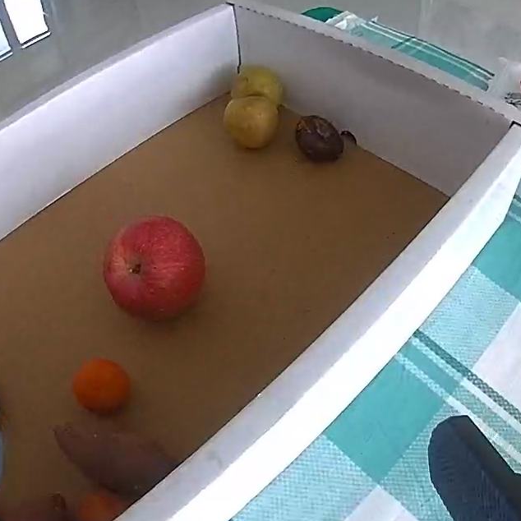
If I flick the orange seen at (101, 385) sideways toward whichever left-or-right border of the image is closest, does it go right or left? left
Which side of the image, left or right, is farther from the apple? right
Is the strip of image to the left of the apple narrower than the strip to its right? yes
